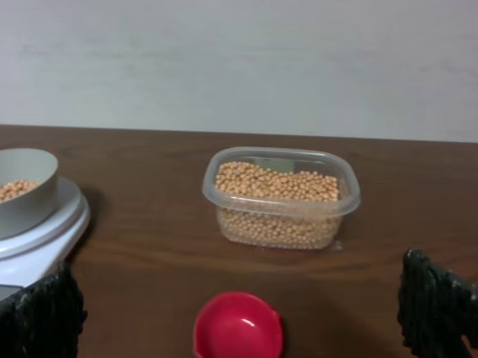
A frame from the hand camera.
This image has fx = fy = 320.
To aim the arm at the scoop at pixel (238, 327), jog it 0.005 m right and 0.144 m down.
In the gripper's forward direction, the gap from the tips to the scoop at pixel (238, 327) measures 0.112 m.
